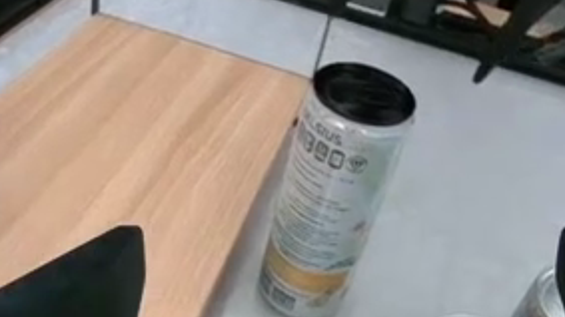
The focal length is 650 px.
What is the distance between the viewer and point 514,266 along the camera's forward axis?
478 mm

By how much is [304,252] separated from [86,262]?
276 mm

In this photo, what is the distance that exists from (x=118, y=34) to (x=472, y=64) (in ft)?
1.287

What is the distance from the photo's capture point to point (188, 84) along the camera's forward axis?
1.637ft

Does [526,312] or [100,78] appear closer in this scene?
[526,312]

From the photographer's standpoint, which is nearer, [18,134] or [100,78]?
[18,134]

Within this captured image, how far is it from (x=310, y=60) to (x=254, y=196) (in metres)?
0.274

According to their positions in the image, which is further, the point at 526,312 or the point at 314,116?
the point at 314,116

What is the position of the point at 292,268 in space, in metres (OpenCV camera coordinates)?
(0.006, 0.062, 0.371)

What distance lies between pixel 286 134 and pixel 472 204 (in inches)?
6.64

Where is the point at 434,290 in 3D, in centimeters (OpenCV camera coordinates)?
(10.4, 9.0, 44.4)

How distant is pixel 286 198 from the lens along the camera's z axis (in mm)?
352

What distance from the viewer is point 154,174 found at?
1.355 ft

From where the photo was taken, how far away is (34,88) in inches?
18.08

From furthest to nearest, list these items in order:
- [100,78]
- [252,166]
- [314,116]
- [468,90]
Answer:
[468,90], [100,78], [252,166], [314,116]

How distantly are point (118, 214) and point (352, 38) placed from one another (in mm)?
405

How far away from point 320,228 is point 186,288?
0.255 feet

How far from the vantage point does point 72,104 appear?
45.3 cm

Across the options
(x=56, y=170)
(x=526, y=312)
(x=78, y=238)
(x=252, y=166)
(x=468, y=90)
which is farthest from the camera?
(x=468, y=90)

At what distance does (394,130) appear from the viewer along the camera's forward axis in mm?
305

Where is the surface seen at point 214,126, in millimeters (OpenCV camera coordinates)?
(-49, -23, 466)

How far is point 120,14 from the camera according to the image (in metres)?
0.654

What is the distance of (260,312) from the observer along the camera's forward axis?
402 millimetres
